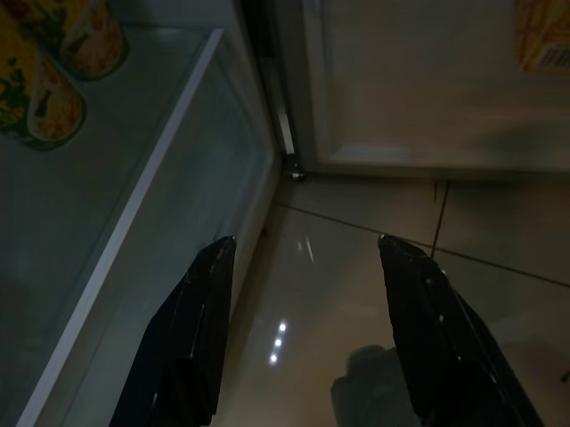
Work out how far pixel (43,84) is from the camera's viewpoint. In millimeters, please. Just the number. 281
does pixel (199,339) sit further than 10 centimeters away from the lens nope
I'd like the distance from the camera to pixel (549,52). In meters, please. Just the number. 0.320
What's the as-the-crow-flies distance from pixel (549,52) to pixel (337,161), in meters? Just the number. 0.301
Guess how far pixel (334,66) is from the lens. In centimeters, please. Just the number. 42.6
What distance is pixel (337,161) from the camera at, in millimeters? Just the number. 572
